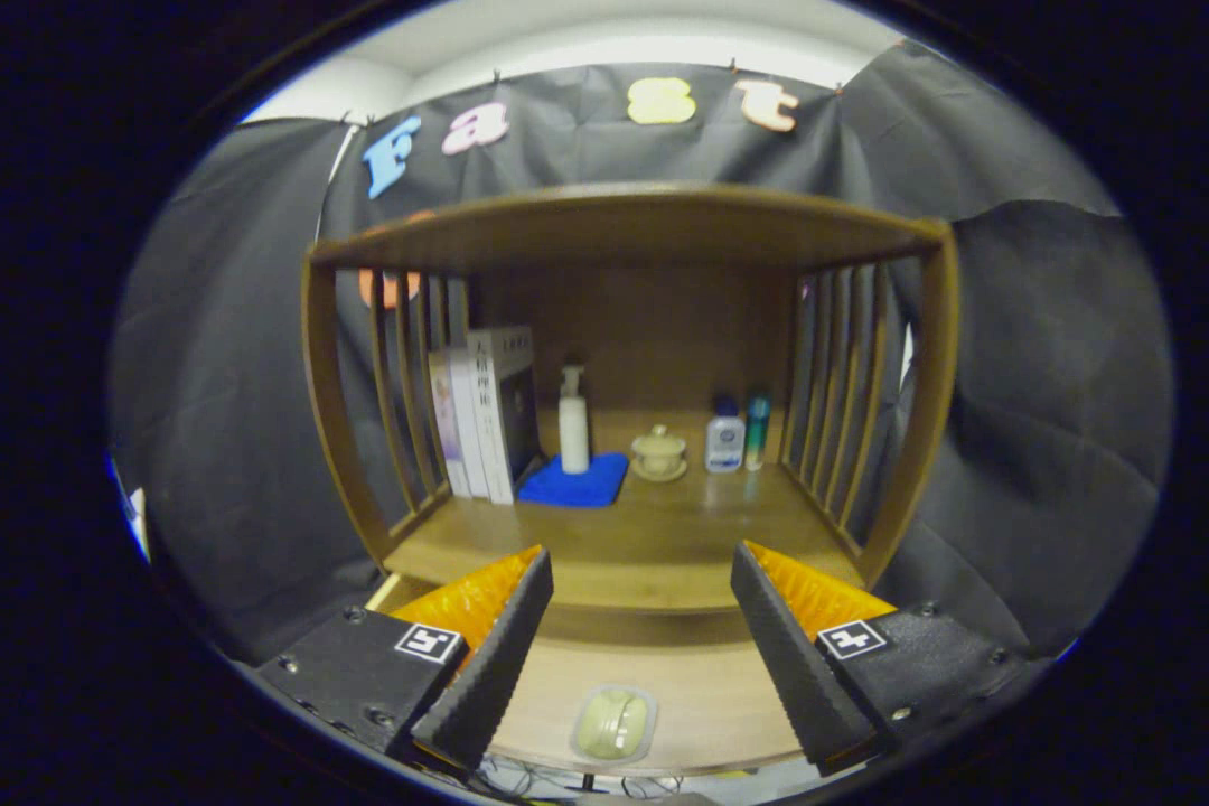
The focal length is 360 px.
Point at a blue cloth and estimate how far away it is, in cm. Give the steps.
Location: (588, 490)
Edges: (527, 480), (621, 480)
Apparent span = 621 − 527 = 94 px
Real span ≈ 13.7 cm
Distance = focal length × real span / apparent span = 360 × 13.7 / 94 = 52.5 cm
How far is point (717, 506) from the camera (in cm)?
46.3
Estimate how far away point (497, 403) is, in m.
0.429
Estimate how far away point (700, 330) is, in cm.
54.2
